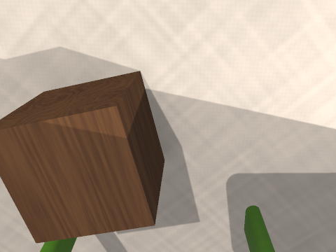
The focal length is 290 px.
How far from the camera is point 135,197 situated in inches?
3.18

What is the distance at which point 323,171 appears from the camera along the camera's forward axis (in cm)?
11.6

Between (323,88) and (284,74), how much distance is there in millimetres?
15

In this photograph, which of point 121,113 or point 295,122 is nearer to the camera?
point 121,113

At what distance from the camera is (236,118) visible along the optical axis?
0.109 meters

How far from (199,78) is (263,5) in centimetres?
3.1

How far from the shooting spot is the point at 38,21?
0.100 m

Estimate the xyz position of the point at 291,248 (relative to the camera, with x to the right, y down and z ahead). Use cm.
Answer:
(5.6, 5.6, 13.3)

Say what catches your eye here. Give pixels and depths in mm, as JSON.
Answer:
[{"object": "cube", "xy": [81, 159], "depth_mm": 77}]

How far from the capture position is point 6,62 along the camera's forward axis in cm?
10.7

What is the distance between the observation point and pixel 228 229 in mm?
131

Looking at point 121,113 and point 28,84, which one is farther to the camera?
point 28,84

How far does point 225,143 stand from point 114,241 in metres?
0.071

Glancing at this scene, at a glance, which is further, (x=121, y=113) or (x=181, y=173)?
(x=181, y=173)

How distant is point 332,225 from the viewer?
12.6 centimetres

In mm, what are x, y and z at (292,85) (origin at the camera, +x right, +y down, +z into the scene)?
(44, -14, 103)

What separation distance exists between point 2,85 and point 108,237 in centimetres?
7.9

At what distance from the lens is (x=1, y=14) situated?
0.329ft
